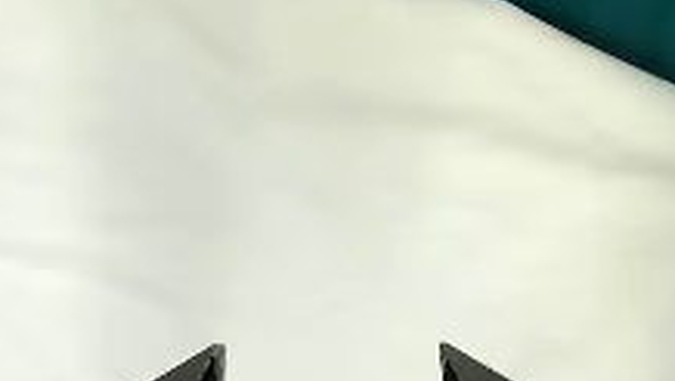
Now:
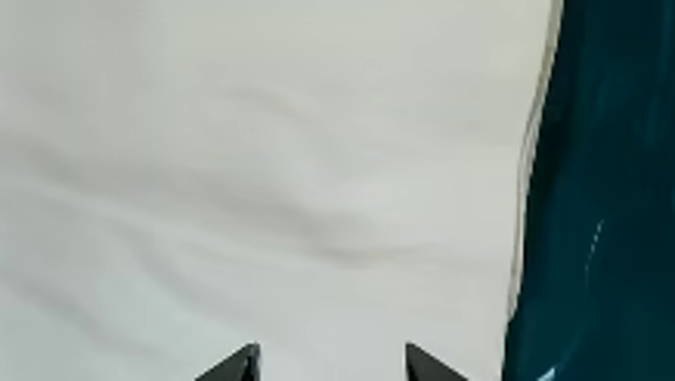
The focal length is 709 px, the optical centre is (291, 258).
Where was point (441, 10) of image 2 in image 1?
[639, 312]
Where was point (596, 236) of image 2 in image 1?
out of view
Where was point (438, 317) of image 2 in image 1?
out of view
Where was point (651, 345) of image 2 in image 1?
out of view
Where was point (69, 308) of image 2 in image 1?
out of view
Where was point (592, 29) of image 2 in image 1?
out of view
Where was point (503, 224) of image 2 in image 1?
out of view
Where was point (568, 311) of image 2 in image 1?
out of view
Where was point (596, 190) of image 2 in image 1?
out of view
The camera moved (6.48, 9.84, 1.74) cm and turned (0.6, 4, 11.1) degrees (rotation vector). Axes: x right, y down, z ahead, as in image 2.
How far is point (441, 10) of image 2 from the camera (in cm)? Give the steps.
In image 1: (639, 312)
Lens distortion: small
Without the rotation = (639, 312) rotated by (-0.6, -4, -11.1) degrees = (584, 256)
Shift in y = 256 - 10 = 246 px
Pixels from centre = 256 - 258 = -2 px
Depth = (focal length · move down - pixels from centre · move ahead) / shift = (709 · 9.84 - (-2) · 1.74) / 246 = (6976.56 - (-3.48)) / 246 = 6980.04 / 246 = 28.4 cm
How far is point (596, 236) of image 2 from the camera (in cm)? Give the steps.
In image 1: out of view, so can't triangulate
Depth ≈ 29.0 cm
